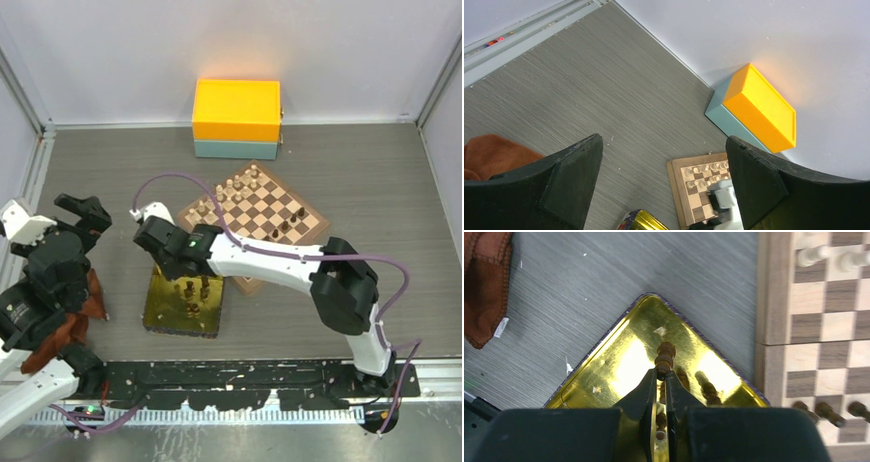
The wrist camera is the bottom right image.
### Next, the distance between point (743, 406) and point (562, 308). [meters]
0.234 meters.

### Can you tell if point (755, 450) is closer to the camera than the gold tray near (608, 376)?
Yes.

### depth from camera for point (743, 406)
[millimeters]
243 millimeters.

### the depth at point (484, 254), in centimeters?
19.7 centimeters.

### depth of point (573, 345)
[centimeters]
23.6 centimeters.

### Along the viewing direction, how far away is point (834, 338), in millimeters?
204 millimeters.

